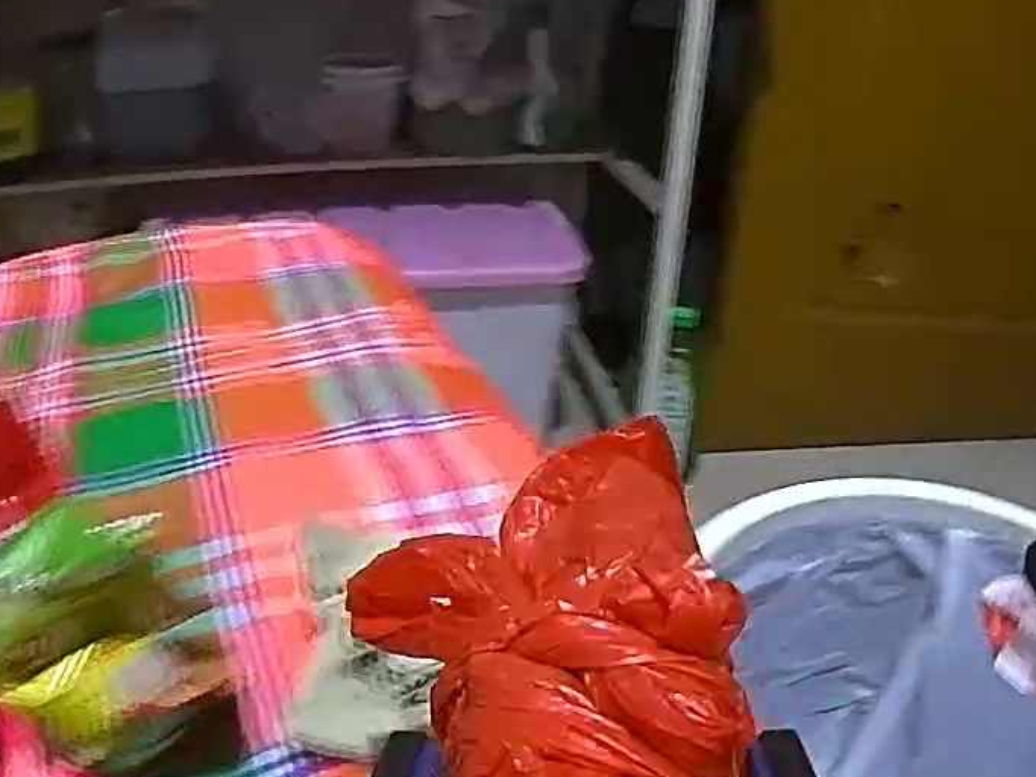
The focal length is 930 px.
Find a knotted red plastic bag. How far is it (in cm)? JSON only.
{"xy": [587, 701], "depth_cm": 11.6}
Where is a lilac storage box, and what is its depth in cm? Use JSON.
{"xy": [495, 270], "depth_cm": 100.4}
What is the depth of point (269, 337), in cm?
38.7
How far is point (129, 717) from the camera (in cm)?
17.7
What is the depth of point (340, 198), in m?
1.16
